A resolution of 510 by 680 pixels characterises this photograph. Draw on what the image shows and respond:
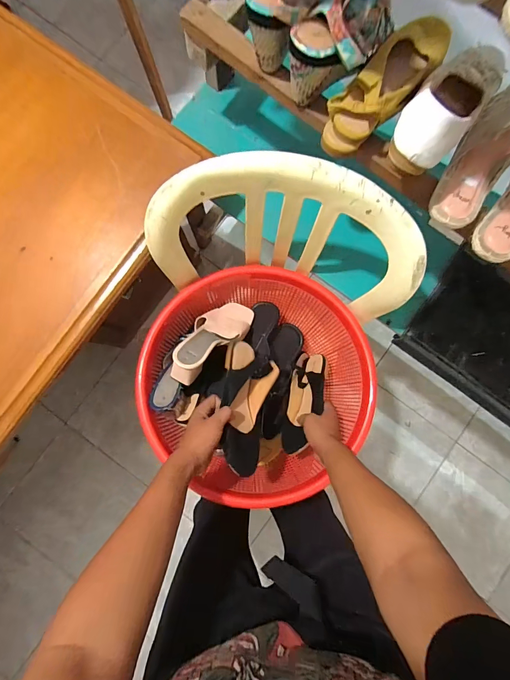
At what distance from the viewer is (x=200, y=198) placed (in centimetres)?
51.0

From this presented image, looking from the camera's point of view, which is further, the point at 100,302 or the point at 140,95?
the point at 140,95

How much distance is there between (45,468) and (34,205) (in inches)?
40.61

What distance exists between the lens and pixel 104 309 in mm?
573

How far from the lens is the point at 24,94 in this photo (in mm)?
579

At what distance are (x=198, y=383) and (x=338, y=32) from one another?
1.946 feet

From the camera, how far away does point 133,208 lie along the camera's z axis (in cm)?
57.2

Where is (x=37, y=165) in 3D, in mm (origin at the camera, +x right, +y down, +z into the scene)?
(-358, -287, 571)

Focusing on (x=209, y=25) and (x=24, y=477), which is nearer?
(x=209, y=25)

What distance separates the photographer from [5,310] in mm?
554

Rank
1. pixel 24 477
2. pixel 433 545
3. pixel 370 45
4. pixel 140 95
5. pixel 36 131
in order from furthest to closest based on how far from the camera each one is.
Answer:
pixel 140 95
pixel 24 477
pixel 36 131
pixel 370 45
pixel 433 545

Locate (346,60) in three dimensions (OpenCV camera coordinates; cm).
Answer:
(11.1, -33.8, 41.9)

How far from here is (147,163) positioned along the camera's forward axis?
0.571 meters

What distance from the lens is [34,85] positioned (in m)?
0.578

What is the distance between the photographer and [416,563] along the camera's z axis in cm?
34.1

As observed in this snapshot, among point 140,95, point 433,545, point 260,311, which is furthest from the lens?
point 140,95

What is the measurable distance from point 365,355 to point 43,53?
0.771 m

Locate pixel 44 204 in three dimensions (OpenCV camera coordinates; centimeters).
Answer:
(-34.4, -22.1, 56.7)

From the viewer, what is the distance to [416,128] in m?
0.396

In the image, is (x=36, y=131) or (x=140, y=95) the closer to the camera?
(x=36, y=131)

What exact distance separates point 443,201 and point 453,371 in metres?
0.344

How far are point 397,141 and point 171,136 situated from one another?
0.363 m

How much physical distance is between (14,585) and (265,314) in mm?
1312
